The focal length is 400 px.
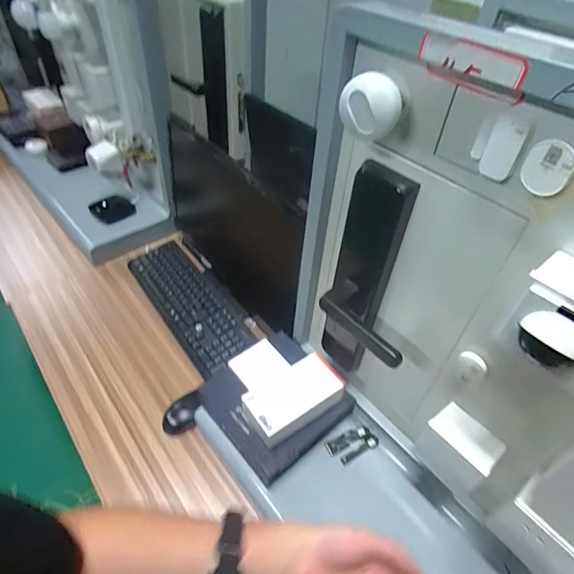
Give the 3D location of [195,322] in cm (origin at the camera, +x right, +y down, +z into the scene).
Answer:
(-21.6, 8.3, 94.4)

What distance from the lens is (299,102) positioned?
1282 mm

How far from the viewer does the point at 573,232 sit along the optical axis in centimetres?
35.6

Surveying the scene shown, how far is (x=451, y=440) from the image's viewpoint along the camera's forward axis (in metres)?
0.52

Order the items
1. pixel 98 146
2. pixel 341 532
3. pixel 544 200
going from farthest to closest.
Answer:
pixel 98 146, pixel 341 532, pixel 544 200

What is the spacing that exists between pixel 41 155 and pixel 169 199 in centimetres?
61.3

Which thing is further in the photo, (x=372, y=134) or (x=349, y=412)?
(x=349, y=412)

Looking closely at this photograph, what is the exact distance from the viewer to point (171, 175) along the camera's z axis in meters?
1.23

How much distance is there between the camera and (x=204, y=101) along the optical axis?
44.60 inches

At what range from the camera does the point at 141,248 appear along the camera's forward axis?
3.767 ft

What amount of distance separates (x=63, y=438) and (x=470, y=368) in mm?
1676

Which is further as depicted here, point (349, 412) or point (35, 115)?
point (35, 115)

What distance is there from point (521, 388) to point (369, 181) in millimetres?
314

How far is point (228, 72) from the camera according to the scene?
1069mm

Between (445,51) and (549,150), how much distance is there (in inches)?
4.82

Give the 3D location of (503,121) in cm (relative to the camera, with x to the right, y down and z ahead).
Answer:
(18.8, -14.3, 34.5)

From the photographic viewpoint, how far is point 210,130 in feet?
4.18

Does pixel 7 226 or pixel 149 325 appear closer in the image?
pixel 149 325

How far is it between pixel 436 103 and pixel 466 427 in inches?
15.87

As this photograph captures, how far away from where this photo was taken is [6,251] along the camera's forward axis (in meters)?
1.19

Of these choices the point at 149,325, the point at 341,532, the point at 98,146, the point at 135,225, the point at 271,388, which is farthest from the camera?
the point at 135,225

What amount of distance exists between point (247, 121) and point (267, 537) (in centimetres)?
105.7

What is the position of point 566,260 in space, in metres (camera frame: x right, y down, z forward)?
(0.246, -0.024, 0.352)
